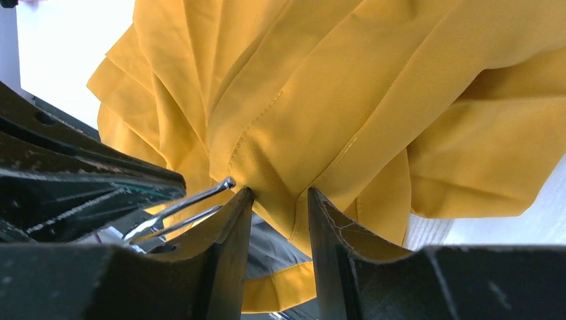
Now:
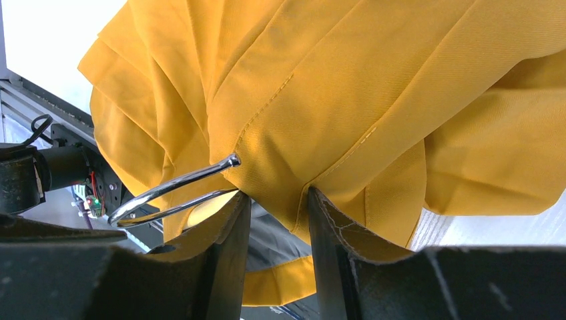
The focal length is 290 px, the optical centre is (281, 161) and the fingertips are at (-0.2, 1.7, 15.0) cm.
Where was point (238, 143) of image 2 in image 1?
[233, 155]
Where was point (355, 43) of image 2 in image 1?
[336, 60]
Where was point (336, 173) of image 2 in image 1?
[326, 181]
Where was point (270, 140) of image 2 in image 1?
[262, 151]
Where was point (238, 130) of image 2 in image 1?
[233, 143]
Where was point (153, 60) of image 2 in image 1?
[155, 77]
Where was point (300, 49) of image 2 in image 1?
[289, 67]
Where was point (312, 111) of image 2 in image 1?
[299, 124]
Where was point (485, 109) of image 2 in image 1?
[459, 118]
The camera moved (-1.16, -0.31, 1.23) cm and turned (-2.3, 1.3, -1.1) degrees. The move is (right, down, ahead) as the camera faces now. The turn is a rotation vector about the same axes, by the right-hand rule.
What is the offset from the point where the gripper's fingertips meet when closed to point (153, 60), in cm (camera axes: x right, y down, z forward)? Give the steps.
Match in image 1: (155, 77)
Lens distortion: small
Corrected for the turn = (155, 77) rotated by (2.3, -1.3, 1.1) degrees = (147, 61)
Shift in x = 147 - 153 = -6 px, too small to triangulate
Depth ≈ 32.2 cm
Right of the camera ≈ -14.4 cm
Down from the camera ≈ -11.3 cm
Offset = (right, down, depth) - fingertips = (-14.4, -11.3, 32.2) - (-0.2, 1.7, 15.0) = (-14.2, -13.0, 17.2) cm
Between the fingers? no
